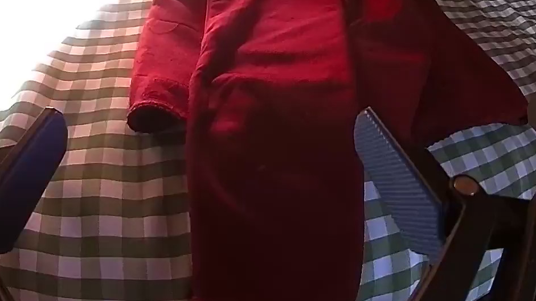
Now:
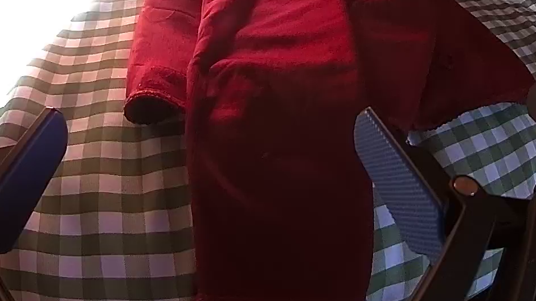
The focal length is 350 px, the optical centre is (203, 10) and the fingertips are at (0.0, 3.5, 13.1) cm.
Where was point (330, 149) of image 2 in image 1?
[325, 163]
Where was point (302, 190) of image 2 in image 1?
[296, 201]
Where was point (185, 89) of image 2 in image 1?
[187, 100]
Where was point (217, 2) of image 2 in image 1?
[220, 17]
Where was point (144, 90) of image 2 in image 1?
[148, 100]
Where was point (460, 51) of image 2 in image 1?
[455, 73]
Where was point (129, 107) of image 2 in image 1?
[132, 116]
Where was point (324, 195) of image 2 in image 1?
[317, 207]
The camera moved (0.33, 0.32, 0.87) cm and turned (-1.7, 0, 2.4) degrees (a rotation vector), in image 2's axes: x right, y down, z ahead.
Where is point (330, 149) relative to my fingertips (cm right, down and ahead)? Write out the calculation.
Match in image 1: (325, 163)
Lens distortion: too large to triangulate
Estimated depth ≈ 17.4 cm
Right of the camera ≈ 7.1 cm
Down from the camera ≈ 7.7 cm
From the fingertips = (right, down, depth) - fingertips = (7.1, 7.7, 17.4) - (0.0, 3.5, 13.1) = (7.1, 4.2, 4.3) cm
Between the fingers? no
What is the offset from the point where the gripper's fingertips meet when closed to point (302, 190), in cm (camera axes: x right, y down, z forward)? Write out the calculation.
Match in image 1: (296, 201)
Lens distortion: too large to triangulate
Estimated depth ≈ 15.9 cm
Right of the camera ≈ 5.1 cm
Down from the camera ≈ 9.3 cm
From the fingertips = (right, down, depth) - fingertips = (5.1, 9.3, 15.9) - (0.0, 3.5, 13.1) = (5.1, 5.8, 2.8) cm
Between the fingers? no
